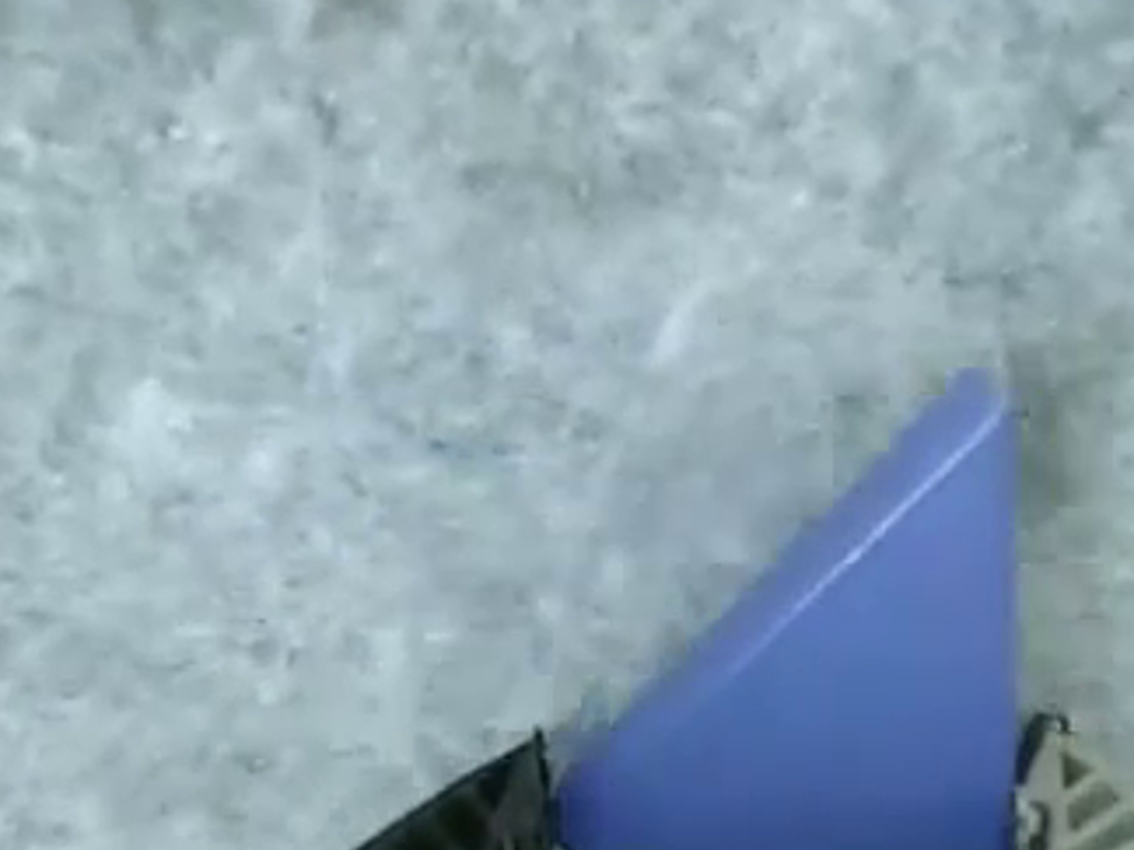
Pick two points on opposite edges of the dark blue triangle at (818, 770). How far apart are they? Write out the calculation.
True size ~ 3.3 cm
Endpoints: (572, 764), (1017, 775)
Apparent size = sqrt((1017 - 572)**2 + (775 - 764)**2) = 445 px
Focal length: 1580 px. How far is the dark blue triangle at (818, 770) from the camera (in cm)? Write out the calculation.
Depth = focal length * true size / apparent size = 1580 * 3.3 / 445 = 11.7 cm
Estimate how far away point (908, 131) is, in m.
0.100
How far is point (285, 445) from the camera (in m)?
0.108
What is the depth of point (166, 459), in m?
0.108
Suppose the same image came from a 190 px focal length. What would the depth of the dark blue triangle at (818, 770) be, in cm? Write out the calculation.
Depth = focal length * true size / apparent size = 190 * 3.3 / 445 = 1.4 cm
